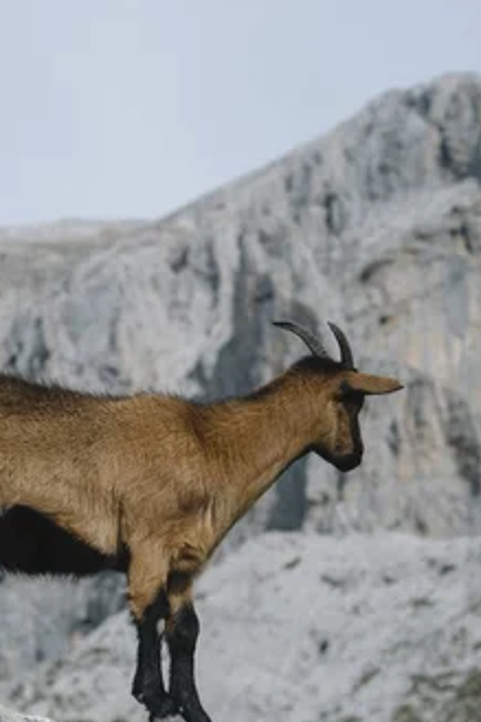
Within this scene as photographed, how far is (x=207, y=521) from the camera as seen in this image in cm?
1525

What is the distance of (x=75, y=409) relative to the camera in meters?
14.8

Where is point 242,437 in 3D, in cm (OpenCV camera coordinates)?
(2, 68, 1582)

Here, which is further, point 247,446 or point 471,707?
point 471,707

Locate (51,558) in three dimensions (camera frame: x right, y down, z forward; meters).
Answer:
(-1.52, 1.59, 14.46)

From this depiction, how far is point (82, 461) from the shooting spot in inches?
571

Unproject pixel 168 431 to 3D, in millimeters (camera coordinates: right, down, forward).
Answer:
(-613, 595, 15223)

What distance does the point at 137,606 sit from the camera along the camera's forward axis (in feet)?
47.9

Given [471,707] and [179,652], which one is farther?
[471,707]

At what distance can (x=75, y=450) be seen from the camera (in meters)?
14.5

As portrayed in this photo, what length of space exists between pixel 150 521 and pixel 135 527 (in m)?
0.14

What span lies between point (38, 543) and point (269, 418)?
108 inches

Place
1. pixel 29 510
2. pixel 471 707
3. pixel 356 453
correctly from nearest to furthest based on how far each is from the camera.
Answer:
pixel 29 510 < pixel 356 453 < pixel 471 707

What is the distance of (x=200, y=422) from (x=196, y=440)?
34 cm

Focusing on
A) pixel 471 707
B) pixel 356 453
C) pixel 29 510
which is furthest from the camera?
pixel 471 707

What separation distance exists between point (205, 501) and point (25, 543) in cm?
171

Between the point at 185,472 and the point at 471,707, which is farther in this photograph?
the point at 471,707

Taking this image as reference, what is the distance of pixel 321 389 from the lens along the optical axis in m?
16.5

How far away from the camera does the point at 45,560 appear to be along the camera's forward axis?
568 inches

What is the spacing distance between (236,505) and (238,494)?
0.10 meters

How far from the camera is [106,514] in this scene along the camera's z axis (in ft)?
47.9

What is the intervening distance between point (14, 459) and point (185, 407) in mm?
2099

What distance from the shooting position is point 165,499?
48.8ft
